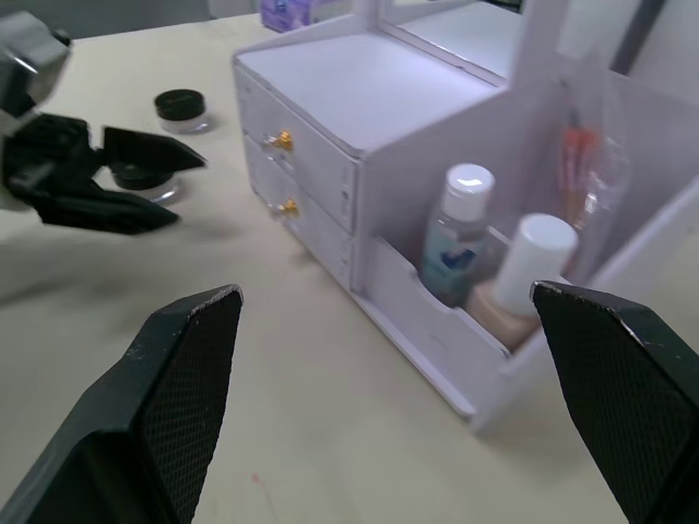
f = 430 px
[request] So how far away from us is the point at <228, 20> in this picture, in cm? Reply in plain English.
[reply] The point at <228, 20> sits about 72.2 cm away.
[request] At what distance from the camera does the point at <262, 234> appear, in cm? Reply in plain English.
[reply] Depth: 34.5 cm.
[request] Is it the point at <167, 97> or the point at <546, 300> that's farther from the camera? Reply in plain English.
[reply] I think the point at <167, 97>.
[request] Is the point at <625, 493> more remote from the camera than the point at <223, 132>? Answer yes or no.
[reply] no
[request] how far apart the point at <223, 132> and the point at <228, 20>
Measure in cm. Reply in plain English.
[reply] Best guess: 38.5 cm.
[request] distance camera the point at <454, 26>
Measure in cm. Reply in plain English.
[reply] Its depth is about 35.1 cm.
